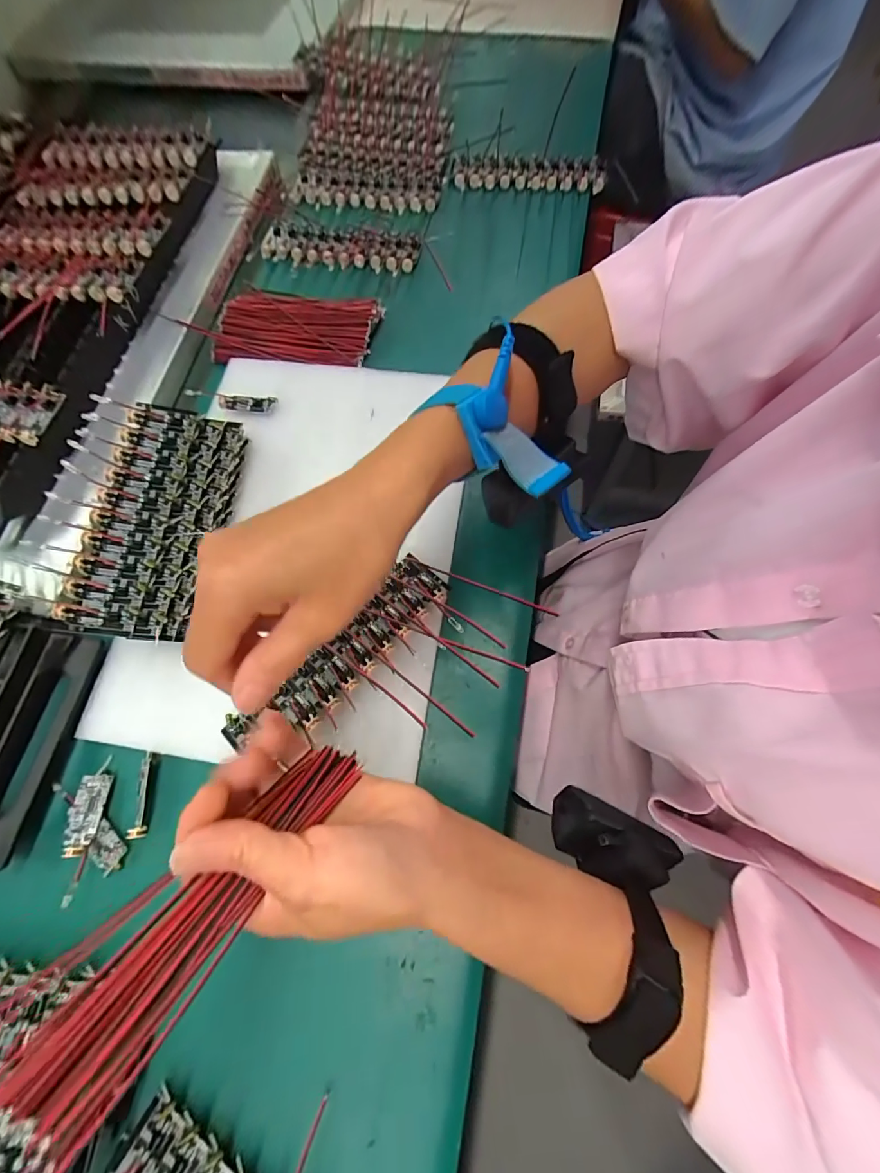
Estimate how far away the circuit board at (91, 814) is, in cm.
26.7
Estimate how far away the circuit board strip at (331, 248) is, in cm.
43.3
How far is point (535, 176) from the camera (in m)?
0.456
